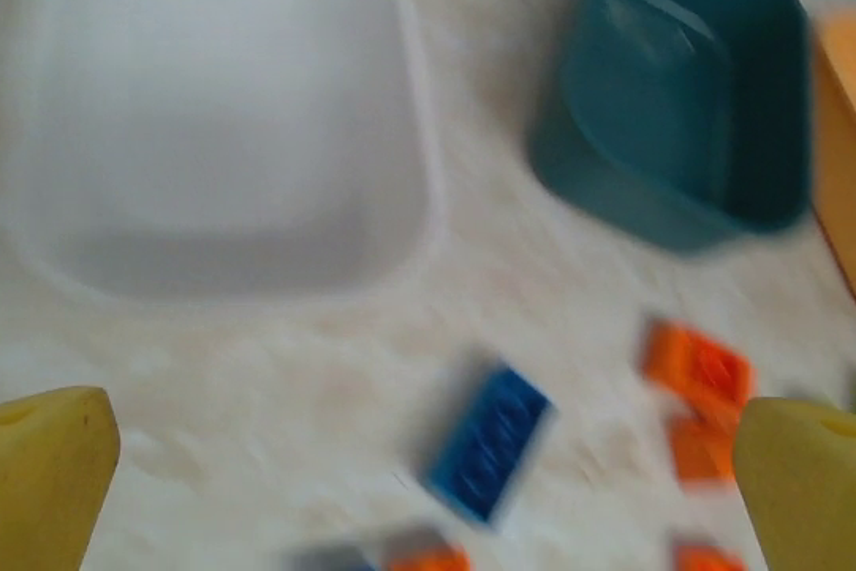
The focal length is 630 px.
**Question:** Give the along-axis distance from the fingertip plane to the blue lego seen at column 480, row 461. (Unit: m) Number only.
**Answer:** 0.121

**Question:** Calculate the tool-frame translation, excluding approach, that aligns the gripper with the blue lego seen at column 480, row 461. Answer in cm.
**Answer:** right by 2.4 and down by 14.8

